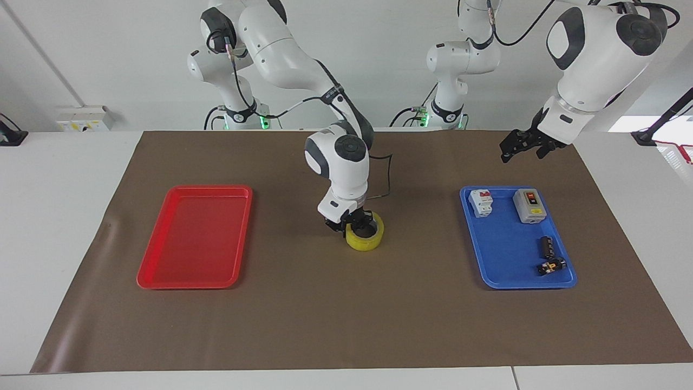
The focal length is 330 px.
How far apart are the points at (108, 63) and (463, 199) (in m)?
1.804
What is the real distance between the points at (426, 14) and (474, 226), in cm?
107.0
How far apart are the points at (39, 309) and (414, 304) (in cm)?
96.1
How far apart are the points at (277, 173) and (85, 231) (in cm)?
58.1
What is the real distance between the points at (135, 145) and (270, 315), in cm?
80.9
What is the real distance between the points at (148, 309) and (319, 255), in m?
0.457
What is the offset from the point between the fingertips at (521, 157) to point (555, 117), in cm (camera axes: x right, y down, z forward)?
-4.3, -5.0, -19.8
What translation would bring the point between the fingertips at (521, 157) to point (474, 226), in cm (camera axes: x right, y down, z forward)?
-3.5, 18.2, 19.6
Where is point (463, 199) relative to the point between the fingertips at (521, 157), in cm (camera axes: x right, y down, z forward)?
-4.9, 10.1, 25.3
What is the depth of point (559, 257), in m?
0.934
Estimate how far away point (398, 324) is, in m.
0.843
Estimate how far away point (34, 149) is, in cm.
116.4
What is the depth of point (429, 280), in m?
0.911
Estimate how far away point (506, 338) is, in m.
0.826
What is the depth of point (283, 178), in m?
1.109
